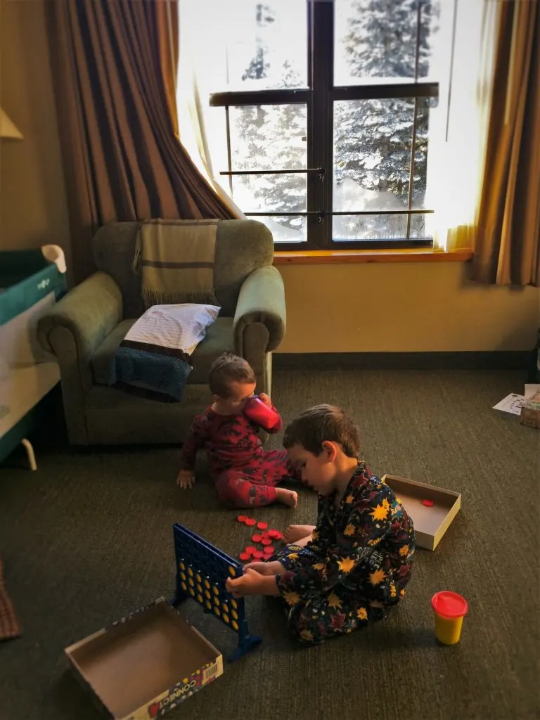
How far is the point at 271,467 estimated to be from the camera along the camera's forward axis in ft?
7.50

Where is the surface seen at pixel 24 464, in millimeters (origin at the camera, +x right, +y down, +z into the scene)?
(-1004, 427, 2504)

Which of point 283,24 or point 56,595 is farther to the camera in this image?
point 283,24

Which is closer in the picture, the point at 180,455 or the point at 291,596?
the point at 291,596

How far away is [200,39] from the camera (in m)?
3.02

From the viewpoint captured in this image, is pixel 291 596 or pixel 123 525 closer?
pixel 291 596

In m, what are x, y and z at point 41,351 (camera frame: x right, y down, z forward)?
(-0.95, -0.04, 2.56)

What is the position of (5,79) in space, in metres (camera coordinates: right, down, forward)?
(-1.32, -1.40, 3.06)

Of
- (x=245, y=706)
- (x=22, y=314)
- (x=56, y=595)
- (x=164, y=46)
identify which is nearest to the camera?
(x=245, y=706)

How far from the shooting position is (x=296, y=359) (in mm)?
3439

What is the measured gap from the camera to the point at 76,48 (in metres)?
2.93

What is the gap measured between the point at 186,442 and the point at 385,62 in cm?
218

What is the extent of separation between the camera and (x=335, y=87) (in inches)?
124

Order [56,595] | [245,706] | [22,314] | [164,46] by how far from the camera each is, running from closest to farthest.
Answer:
1. [245,706]
2. [56,595]
3. [22,314]
4. [164,46]

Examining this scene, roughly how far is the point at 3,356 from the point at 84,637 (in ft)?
3.60

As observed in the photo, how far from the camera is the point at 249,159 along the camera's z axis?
3287 millimetres

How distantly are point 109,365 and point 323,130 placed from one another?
5.60 ft

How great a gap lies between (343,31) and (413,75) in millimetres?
413

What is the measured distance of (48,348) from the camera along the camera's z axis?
8.05 feet

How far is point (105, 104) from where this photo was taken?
299cm

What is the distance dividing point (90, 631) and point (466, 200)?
2589 millimetres

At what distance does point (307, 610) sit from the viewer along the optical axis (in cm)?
158

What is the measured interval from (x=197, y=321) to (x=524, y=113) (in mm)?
1833
